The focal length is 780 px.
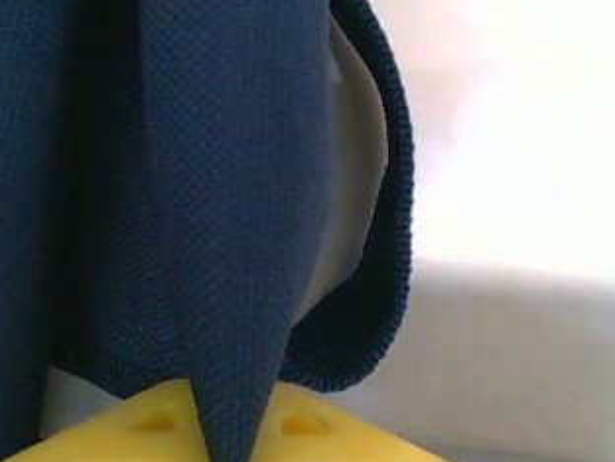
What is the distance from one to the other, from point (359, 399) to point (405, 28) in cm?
6.2

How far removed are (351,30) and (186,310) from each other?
0.06 m

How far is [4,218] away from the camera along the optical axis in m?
0.10

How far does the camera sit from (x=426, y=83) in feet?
0.42

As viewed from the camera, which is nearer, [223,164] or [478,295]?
[223,164]

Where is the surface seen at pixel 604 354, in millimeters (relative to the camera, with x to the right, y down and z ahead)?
(48, 20, 136)

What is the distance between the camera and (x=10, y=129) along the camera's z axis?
0.10m

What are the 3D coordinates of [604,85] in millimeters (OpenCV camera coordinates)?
(48, -24, 130)

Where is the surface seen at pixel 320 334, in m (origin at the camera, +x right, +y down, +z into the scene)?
(0.002, 0.016, 0.124)

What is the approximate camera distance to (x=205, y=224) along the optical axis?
74 mm

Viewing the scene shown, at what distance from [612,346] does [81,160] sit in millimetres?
91

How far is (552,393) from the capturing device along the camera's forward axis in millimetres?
136

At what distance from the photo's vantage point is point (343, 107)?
0.412 ft

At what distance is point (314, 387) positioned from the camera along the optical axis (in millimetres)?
121

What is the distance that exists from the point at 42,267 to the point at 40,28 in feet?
0.11

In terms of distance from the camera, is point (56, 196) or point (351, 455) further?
point (56, 196)

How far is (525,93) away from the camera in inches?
5.12

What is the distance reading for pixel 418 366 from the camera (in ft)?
0.44

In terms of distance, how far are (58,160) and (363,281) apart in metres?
0.05

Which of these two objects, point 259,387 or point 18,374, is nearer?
point 259,387

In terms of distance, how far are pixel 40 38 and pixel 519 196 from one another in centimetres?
8.0
